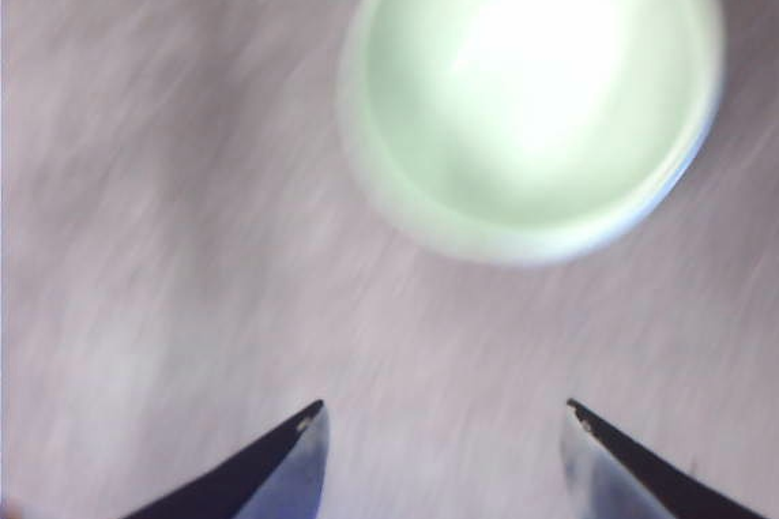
<question>how far do I still have to push forward to be even with the stacked bowls at <531, 104></question>
<answer>8.1 inches</answer>
<question>Before grasping the stacked bowls at <531, 104>, should you move the gripper right?</question>
<answer>Yes</answer>
<question>Self-check: in my camera frame, up or down to aim at the stacked bowls at <531, 104>?</question>
<answer>Up</answer>
